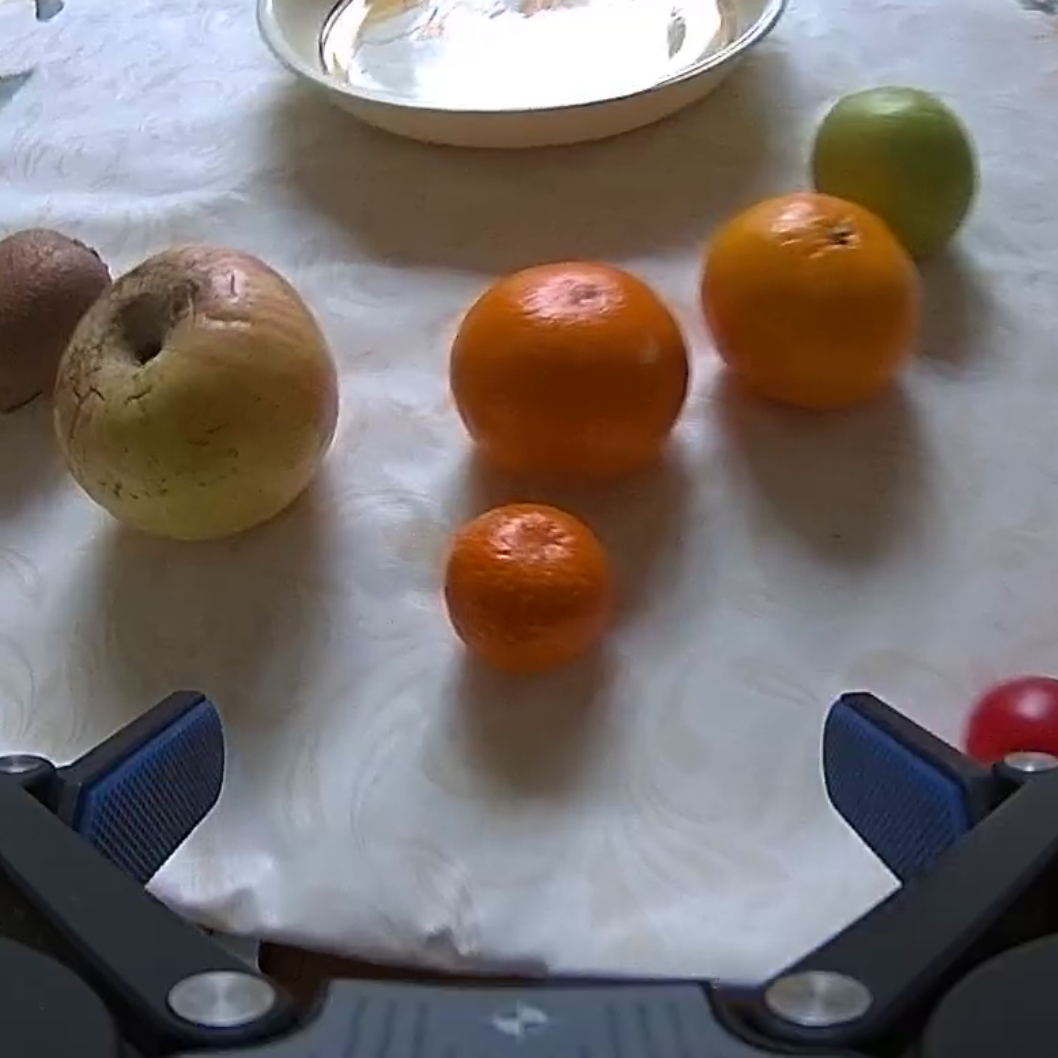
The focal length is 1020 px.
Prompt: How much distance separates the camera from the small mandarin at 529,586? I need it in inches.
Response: Approximately 8.3 in.

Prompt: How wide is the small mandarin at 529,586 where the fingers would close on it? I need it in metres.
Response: Approximately 0.036 m.

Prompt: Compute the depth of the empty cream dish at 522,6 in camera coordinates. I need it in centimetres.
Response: Approximately 37.7 cm.

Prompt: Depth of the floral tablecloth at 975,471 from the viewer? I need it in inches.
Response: Approximately 9.8 in.

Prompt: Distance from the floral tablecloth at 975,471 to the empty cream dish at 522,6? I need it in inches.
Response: Approximately 10.0 in.

